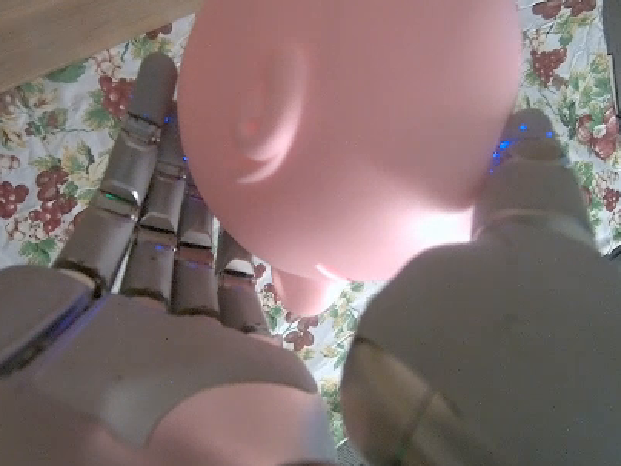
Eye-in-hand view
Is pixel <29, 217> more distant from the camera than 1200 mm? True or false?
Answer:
false
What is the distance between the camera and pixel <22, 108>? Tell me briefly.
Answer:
From where the picture was taken, pixel <22, 108> is about 468 mm away.
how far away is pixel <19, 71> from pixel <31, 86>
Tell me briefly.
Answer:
Pixel <31, 86> and pixel <19, 71> sit about 52 mm from each other.
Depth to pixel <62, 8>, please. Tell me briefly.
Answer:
Seen from the camera, pixel <62, 8> lies at a depth of 356 mm.
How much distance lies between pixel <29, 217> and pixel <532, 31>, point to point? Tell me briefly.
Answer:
As the crow flies, pixel <29, 217> to pixel <532, 31> is 1101 mm.
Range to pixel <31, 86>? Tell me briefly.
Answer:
Pixel <31, 86> appears at a camera distance of 470 mm.
